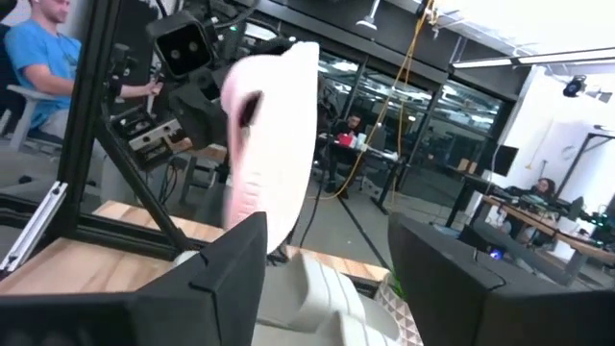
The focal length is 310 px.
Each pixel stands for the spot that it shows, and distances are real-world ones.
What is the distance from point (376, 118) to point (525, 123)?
2162 mm

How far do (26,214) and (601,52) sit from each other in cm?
399.8

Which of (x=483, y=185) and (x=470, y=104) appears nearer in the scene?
(x=483, y=185)

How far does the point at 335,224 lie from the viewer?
359.9 centimetres

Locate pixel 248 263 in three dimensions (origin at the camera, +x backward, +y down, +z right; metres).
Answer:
(-0.077, 0.023, -0.014)

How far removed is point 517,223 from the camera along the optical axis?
10.914 ft

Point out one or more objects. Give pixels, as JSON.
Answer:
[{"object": "raised pink slide", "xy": [274, 125]}]

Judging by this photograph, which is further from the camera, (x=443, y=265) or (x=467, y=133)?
(x=467, y=133)

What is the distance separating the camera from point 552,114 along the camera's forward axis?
4.451 meters

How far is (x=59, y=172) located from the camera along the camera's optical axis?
54.6 cm

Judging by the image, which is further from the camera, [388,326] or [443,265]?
[388,326]

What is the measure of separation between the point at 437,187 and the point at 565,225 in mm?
2173

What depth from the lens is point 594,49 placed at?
110.81 inches

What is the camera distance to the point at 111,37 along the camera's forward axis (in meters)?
0.509

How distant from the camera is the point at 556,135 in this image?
442.4 cm

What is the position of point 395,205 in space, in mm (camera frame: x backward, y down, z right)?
(-4964, 554, 1416)

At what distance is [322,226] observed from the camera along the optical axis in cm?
340.3

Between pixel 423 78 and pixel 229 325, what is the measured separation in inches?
202.48
